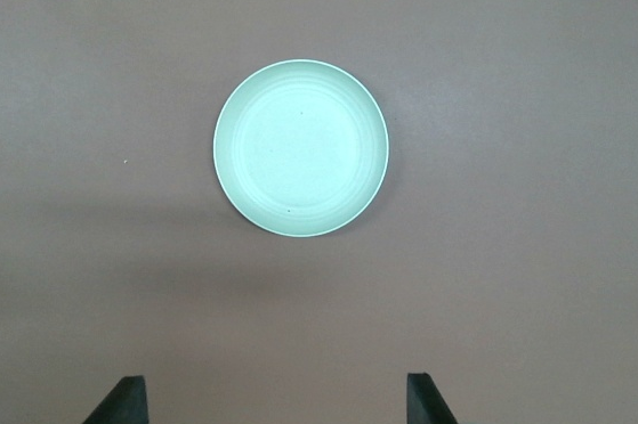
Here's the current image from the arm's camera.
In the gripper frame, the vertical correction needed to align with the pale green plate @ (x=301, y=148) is 10.8 cm up.
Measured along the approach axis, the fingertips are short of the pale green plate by 43.1 cm.
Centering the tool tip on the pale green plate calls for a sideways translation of 0.9 cm to the right.
